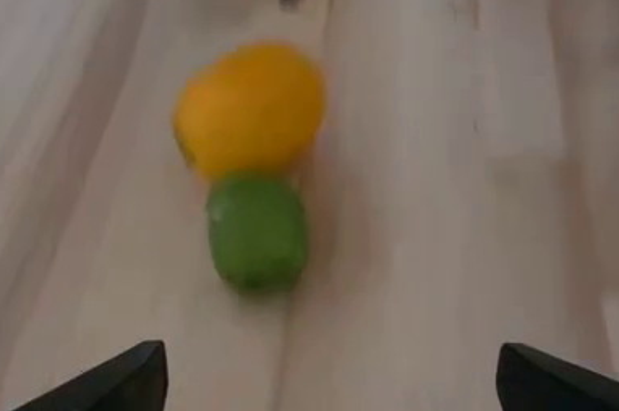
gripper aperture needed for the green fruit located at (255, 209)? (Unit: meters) 0.040
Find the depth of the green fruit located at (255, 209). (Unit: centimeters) 21.3
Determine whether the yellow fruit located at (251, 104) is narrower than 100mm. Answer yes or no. Yes.
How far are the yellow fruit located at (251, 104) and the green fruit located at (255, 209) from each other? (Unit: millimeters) 48
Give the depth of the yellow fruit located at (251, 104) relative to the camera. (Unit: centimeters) 22.5
